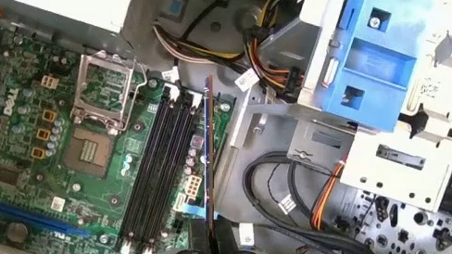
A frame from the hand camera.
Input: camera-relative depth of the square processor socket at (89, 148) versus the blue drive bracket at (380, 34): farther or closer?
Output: Farther.
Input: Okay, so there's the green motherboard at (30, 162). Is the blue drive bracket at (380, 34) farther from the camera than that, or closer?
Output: Closer.
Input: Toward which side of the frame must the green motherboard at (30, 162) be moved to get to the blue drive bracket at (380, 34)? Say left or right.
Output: Right.
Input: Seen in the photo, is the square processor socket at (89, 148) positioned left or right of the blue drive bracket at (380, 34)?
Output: Left.
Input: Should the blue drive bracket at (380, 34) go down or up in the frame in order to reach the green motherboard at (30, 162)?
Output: Down.
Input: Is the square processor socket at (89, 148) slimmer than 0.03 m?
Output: No.
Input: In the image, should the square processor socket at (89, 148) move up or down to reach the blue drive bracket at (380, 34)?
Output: Up.
